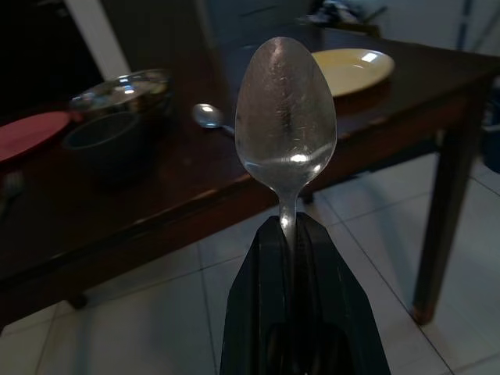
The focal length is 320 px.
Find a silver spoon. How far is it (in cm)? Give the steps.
Position in the image: (285, 111)
Endpoints: (239, 157), (328, 161)
Size in the image = √((328 − 239)² + (161 − 157)²) = 89 px
Actual size ≈ 3.6 cm
Depth = focal length × actual size ÷ size in the image = 320 × 3.6 ÷ 89 = 12.9 cm
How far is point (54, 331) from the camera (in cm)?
105.8
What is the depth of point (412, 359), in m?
0.76
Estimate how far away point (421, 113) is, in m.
0.38
